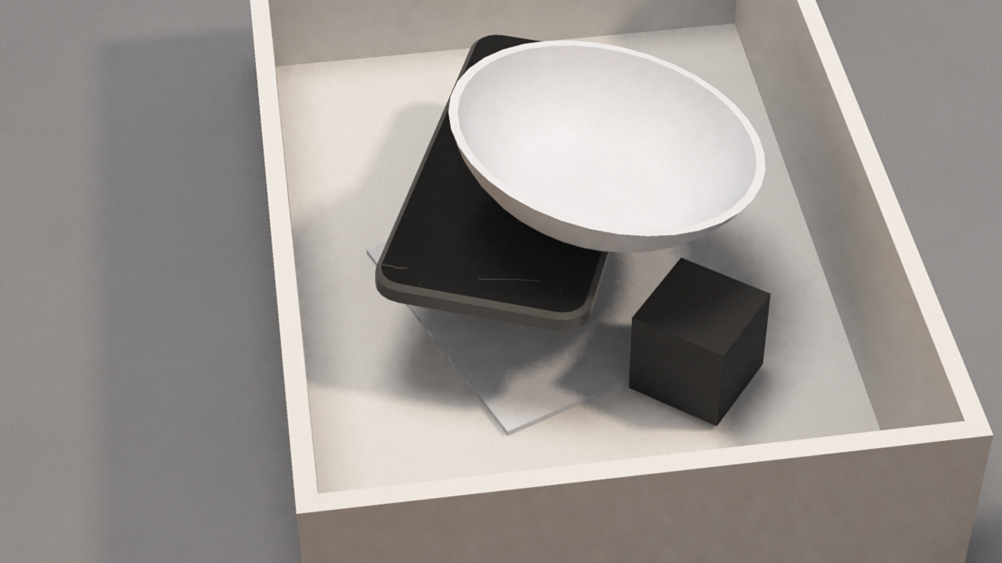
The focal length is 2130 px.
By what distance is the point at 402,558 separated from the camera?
24.14 inches

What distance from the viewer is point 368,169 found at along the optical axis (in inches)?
31.79

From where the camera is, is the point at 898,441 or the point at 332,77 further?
the point at 332,77

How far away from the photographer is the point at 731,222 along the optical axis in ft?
2.57

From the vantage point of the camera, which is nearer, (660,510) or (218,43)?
(660,510)

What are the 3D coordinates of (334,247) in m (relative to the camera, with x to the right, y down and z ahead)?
(-0.061, -0.012, 0.776)

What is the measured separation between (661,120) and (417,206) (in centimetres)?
9.3

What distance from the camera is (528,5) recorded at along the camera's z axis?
849mm

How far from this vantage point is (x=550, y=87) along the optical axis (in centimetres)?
74.7

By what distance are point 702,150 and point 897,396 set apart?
114 mm

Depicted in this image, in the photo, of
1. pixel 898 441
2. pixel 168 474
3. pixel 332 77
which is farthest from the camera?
pixel 332 77

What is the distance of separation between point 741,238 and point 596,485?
199 millimetres

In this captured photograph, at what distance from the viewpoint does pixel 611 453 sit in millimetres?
703

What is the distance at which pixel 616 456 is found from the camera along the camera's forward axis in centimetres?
70.2

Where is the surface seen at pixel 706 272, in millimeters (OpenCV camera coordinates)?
(69, -3, 713)

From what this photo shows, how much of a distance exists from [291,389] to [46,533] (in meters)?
0.11

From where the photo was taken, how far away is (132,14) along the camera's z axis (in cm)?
88.4
